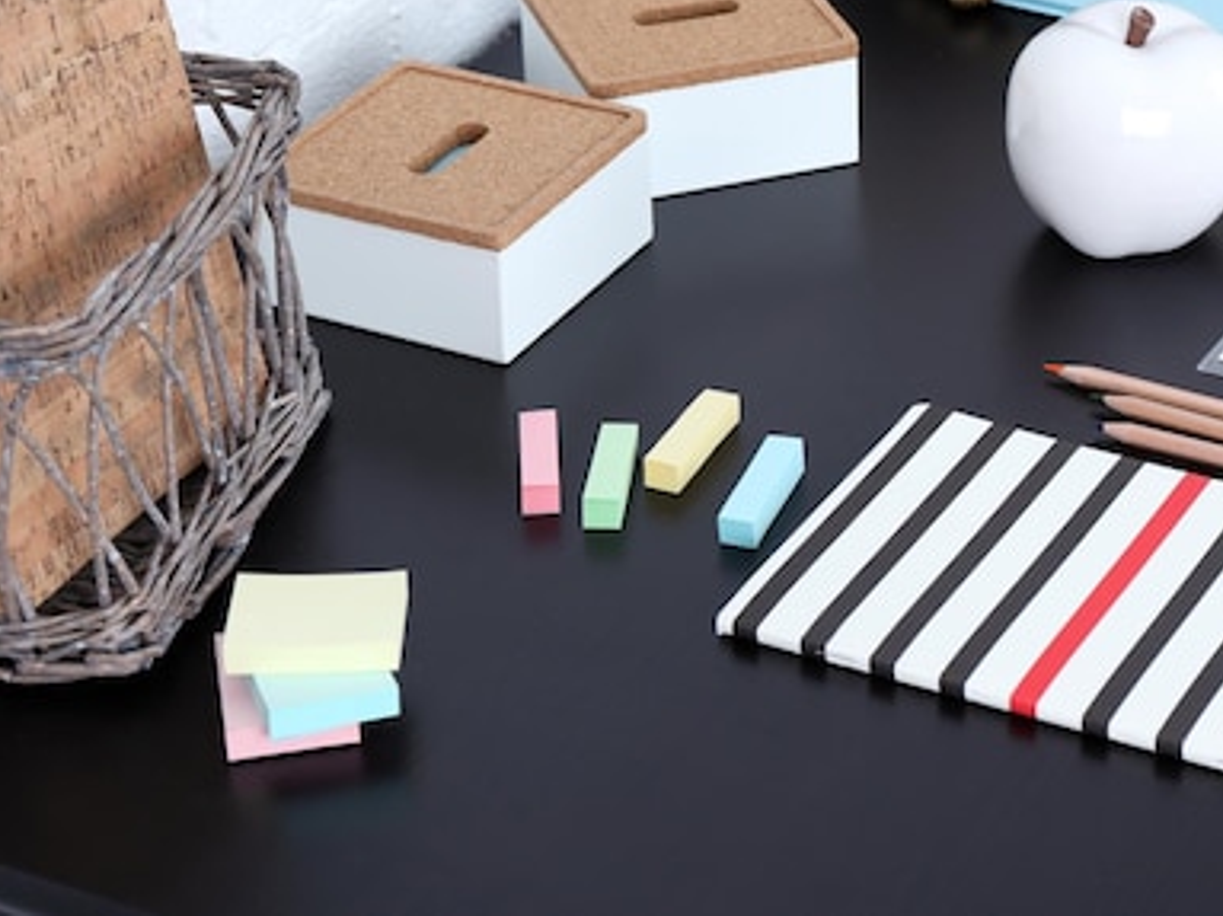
- How far is the spot at (653, 512) from where the picture was taken? Give it in m. Answer in a sentence.
- That's 1.53 metres.
- What is the Euclidean distance between the cork lid near (455, 154) and the striped notebook near (1125, 601)? Give it in m. Tell me briefly.
- Around 0.36 metres.
- In this picture, how far from the camera is the striped notebook near (1125, 601)? Give it in m. Tell me briefly.
- Roughly 1.46 metres from the viewpoint.
- What's the camera depth reading for the cork lid near (455, 154)? Give it in m. Answer in a sentence.
- I'd estimate 1.68 metres.
- Tell me how far into the scene the spot at (684, 333) sits, measured from the camera. Give it in m. Tell me briefly.
- Around 1.63 metres.
- how far the spot at (116, 442) from the spot at (1109, 164)
Give it in m. Answer in a sentence.
- It comes to 0.41 metres.
